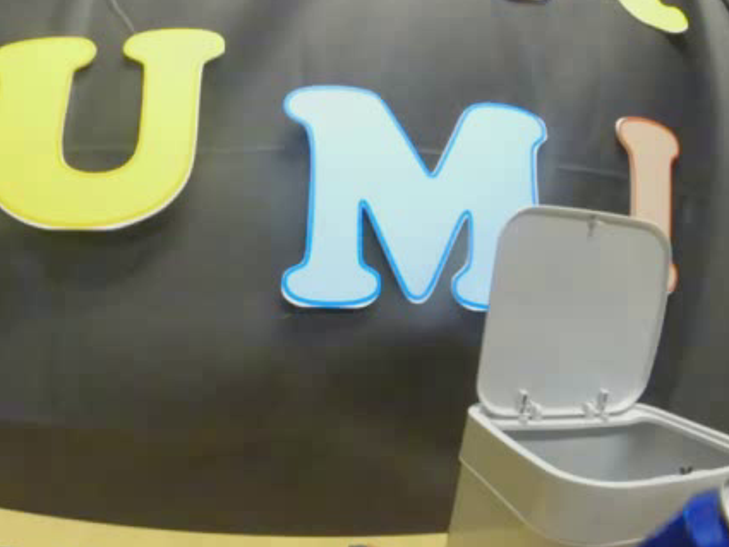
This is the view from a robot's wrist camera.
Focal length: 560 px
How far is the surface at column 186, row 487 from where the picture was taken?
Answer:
70.6 cm
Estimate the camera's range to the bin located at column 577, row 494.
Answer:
33.3 cm
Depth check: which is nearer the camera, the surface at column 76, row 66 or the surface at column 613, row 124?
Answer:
the surface at column 76, row 66
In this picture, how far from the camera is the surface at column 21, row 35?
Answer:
67.8 cm
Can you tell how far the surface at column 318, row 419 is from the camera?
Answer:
75.4 cm
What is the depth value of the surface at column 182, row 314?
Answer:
71.2 cm
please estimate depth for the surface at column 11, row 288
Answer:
64.1 cm
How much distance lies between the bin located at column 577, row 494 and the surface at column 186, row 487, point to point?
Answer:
58.1 cm
